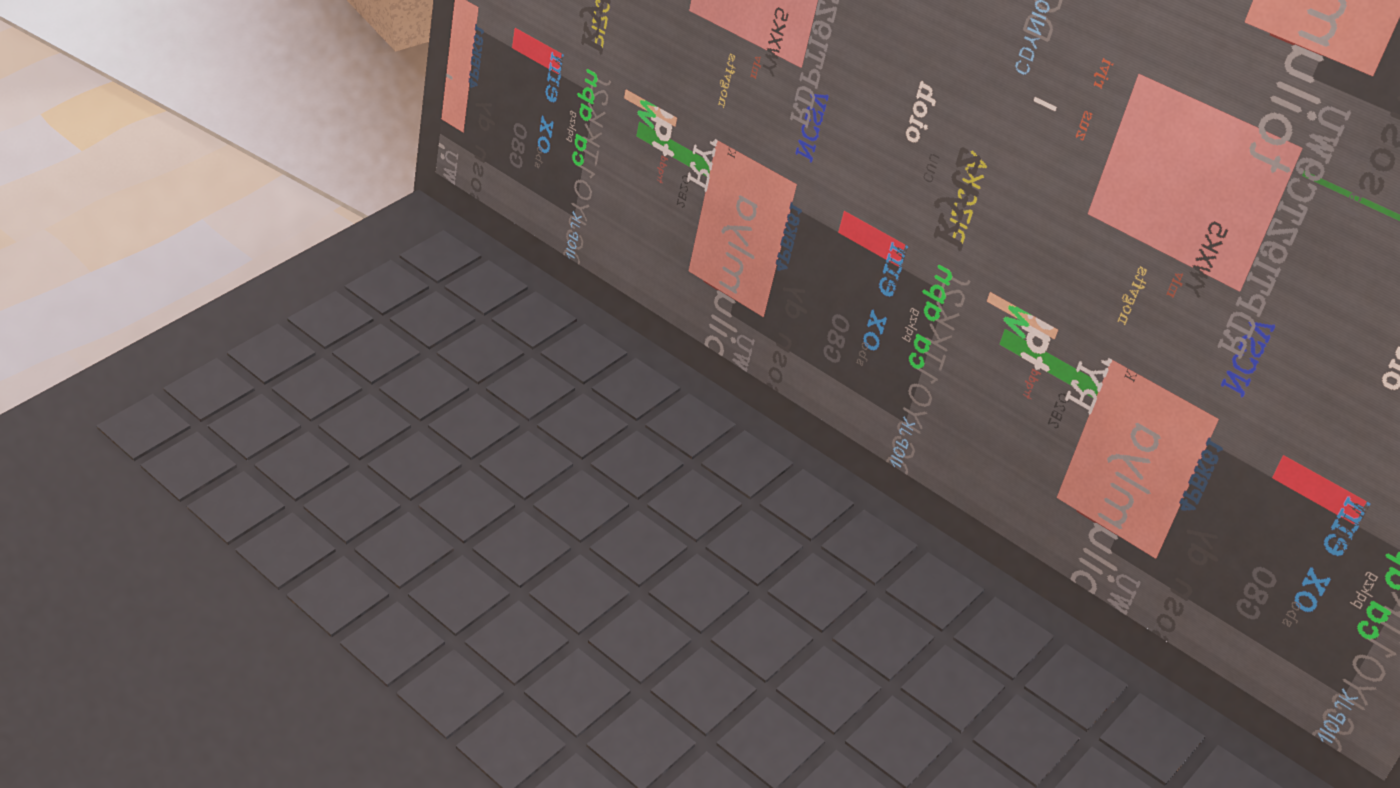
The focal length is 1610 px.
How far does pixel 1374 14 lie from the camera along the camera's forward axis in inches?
11.02

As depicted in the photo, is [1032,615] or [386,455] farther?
[386,455]

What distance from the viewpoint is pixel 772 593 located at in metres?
0.364

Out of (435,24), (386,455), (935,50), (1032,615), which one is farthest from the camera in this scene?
(435,24)

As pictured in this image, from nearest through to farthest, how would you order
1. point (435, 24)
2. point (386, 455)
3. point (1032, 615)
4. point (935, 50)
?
1. point (935, 50)
2. point (1032, 615)
3. point (386, 455)
4. point (435, 24)

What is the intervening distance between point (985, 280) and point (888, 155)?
3.5 centimetres

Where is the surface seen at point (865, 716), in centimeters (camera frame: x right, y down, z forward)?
(3.5, 6.8, 34.2)

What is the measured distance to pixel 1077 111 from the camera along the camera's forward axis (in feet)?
1.060

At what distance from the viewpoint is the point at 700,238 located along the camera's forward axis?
0.402m

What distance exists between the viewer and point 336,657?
0.348m

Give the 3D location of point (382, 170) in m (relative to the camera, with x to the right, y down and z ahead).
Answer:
(-0.098, -0.069, 0.498)

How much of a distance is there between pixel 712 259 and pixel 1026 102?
0.326 feet

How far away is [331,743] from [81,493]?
3.84 inches

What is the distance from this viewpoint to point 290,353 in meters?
0.417

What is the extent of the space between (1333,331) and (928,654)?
110 millimetres

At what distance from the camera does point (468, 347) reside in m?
0.421

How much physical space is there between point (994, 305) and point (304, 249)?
21.8 centimetres

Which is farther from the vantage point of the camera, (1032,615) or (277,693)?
(1032,615)

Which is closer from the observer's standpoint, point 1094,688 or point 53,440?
point 1094,688

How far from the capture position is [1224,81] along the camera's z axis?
0.989ft

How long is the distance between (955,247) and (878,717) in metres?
0.103

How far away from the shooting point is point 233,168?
499mm

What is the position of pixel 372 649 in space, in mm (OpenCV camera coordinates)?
(-71, 55, 349)
